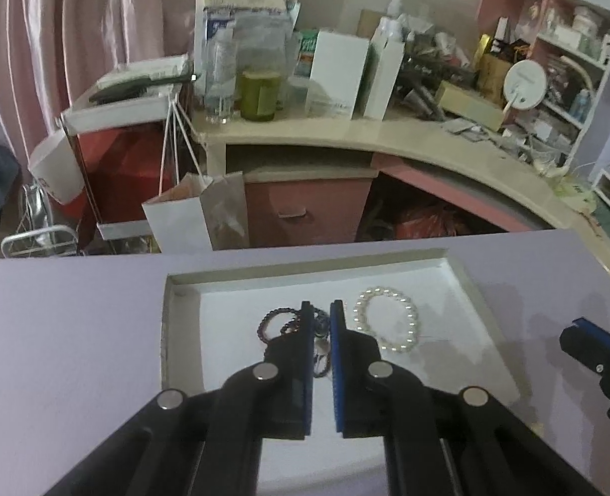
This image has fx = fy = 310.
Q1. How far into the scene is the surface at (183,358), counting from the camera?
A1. 23 cm.

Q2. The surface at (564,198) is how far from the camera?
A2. 57 cm.

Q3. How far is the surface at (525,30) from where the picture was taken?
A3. 59 cm.

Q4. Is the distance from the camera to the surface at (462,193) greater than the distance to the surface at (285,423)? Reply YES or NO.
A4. YES.

